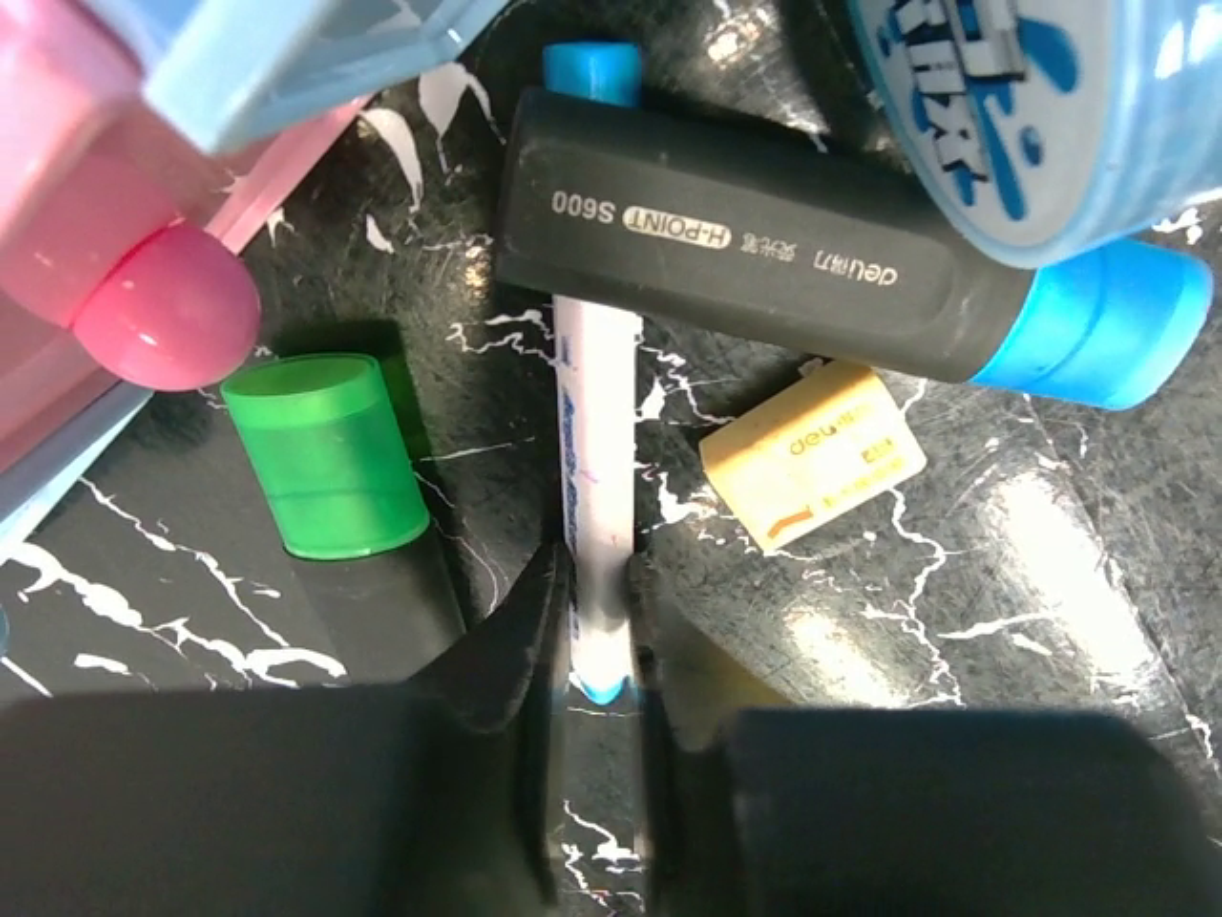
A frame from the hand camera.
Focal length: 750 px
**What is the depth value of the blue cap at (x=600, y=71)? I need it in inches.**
3.8 in

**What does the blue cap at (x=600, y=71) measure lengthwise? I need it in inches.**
0.5 in

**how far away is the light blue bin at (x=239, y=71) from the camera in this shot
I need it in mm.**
38 mm

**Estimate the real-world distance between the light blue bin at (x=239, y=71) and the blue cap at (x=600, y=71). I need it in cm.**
7.0 cm

